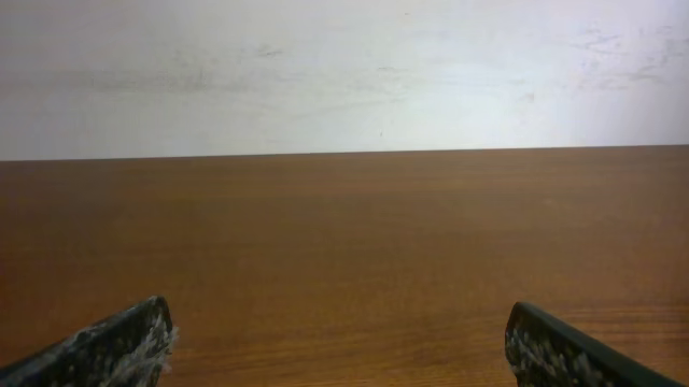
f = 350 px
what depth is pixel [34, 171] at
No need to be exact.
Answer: I'd say 0.55 m.
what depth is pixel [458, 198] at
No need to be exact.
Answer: I'd say 0.50 m.
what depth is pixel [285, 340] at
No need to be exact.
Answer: I'd say 0.29 m.
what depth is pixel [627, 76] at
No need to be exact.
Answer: I'd say 0.62 m.
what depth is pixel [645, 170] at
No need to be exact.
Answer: I'd say 0.59 m.
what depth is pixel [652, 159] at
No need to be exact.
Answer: I'd say 0.63 m.
